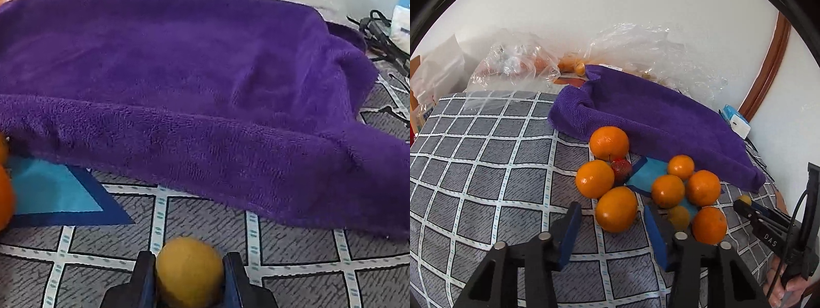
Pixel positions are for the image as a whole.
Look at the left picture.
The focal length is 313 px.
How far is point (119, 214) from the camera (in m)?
0.143
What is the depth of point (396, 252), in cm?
12.4
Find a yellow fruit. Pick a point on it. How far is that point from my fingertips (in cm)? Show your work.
Where the fingertips would meet: at (191, 268), depth ≈ 12.9 cm
Yellow fruit: at (189, 273), depth ≈ 10.0 cm
Ahead = object depth - fingertip depth = 10.0 - 12.9 = -2.9 cm
Right of the fingertips ≈ -0.1 cm
Down from the fingertips ≈ -0.7 cm
Total distance = sqrt(ahead^2 + right^2 + down^2) = sqrt((-2.9)^2 + (-0.1)^2 + (-0.7)^2) = 3.0 cm
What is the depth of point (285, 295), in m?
0.116
